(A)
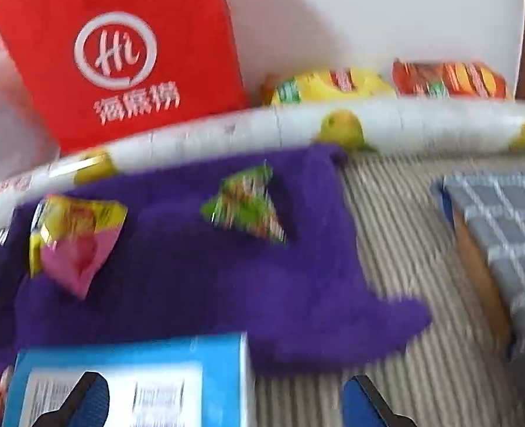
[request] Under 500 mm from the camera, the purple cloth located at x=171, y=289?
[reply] yes
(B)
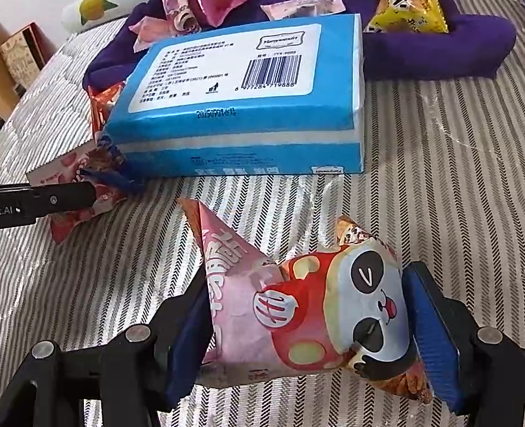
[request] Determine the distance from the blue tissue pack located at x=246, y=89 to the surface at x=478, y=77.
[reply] 175 mm
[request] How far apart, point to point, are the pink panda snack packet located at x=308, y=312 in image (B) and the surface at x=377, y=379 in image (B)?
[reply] 31 mm
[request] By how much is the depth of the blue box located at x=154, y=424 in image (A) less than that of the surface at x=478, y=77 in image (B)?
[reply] 57 mm
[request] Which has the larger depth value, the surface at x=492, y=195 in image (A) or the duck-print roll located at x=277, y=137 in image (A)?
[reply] the duck-print roll located at x=277, y=137 in image (A)
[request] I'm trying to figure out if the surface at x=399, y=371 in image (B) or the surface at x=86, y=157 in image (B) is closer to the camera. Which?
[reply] the surface at x=399, y=371 in image (B)
